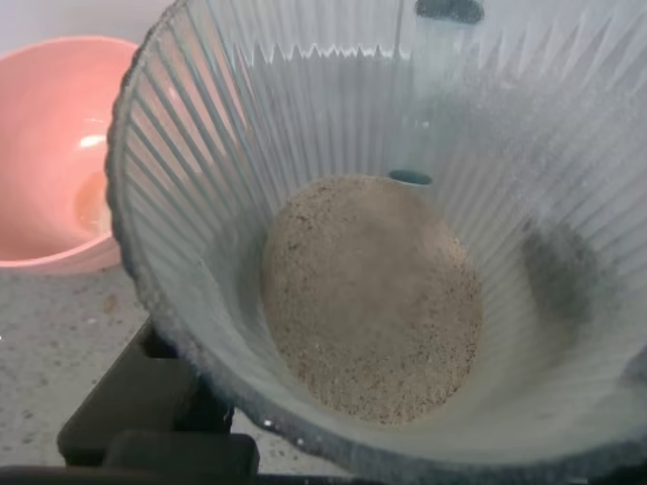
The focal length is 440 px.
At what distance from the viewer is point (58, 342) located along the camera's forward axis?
0.889 ft

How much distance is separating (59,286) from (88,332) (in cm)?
3.8

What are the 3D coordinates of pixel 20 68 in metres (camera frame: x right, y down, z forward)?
(-0.174, -0.101, 0.266)

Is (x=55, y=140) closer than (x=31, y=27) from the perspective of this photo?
Yes

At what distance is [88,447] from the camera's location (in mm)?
68

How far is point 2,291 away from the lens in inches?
11.28

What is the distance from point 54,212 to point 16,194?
0.023m

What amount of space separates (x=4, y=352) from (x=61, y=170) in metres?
0.115

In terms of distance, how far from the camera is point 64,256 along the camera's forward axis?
0.214m

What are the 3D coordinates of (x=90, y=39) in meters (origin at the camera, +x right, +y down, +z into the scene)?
(-0.136, -0.119, 0.268)

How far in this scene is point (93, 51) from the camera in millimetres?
272

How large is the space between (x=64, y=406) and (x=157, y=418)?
0.228 metres

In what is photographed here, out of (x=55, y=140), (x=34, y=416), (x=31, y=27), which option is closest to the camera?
(x=34, y=416)

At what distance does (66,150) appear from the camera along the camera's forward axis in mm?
293

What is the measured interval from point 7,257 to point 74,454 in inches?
8.42

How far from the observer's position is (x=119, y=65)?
277mm

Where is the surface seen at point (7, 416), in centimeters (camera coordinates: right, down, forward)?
(-17.5, 9.7, 25.5)

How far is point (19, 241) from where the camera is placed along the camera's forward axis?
260 millimetres

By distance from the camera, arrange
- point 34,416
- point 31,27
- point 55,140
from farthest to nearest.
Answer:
point 31,27
point 55,140
point 34,416

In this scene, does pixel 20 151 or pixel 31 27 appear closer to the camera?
pixel 20 151

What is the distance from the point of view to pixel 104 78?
281 millimetres

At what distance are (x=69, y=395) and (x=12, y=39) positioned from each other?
0.269 metres

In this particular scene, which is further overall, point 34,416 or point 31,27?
point 31,27
